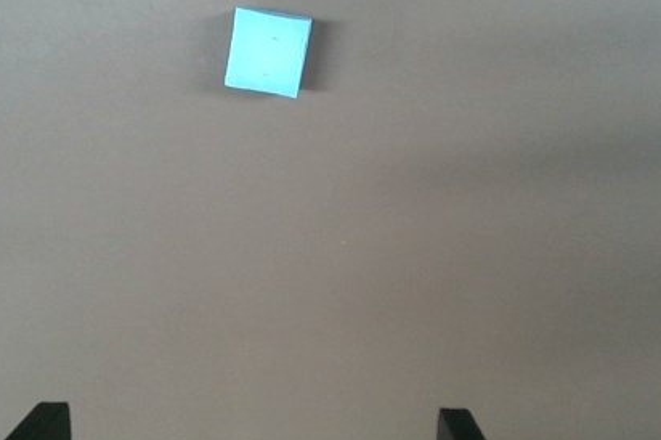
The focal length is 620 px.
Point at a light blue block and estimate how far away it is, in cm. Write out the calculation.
Location: (268, 40)
Edge pixels: (261, 90), (274, 12)
Span in pixels = sqrt((274 - 261)**2 + (90 - 12)**2) = 79 px
Actual span ~ 6.0 cm
Depth = focal length * actual span / span in pixels = 620 * 6.0 / 79 = 47.1 cm
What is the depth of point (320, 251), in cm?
59.6
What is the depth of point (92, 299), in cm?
62.4
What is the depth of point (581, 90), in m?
0.539
